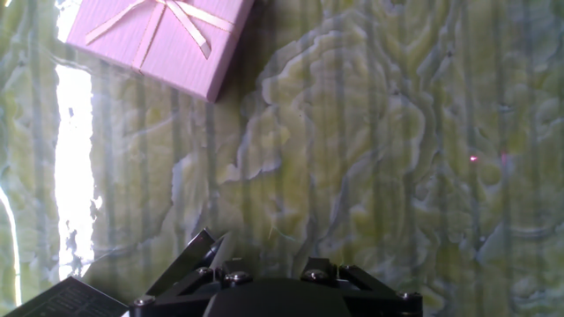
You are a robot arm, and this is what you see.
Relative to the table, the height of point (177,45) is 7.9 centimeters.
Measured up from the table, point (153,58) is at 7.9 centimeters.
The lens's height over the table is 48.4 centimeters.
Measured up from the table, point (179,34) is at 7.9 centimeters.
